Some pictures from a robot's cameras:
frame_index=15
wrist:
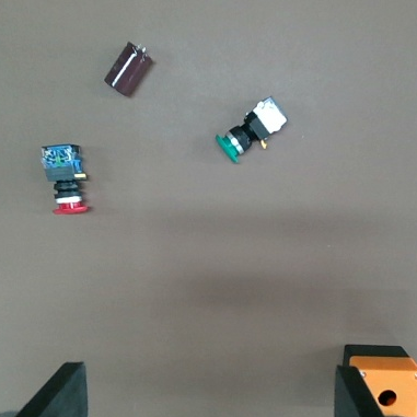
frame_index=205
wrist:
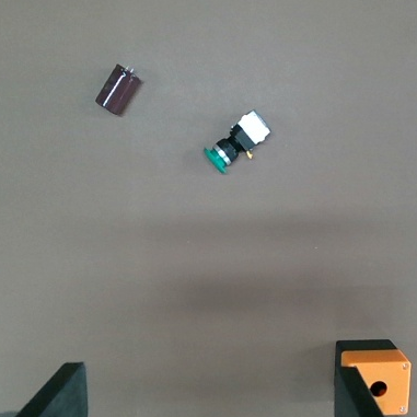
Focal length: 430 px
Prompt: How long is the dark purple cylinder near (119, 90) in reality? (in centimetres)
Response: 5.4 cm

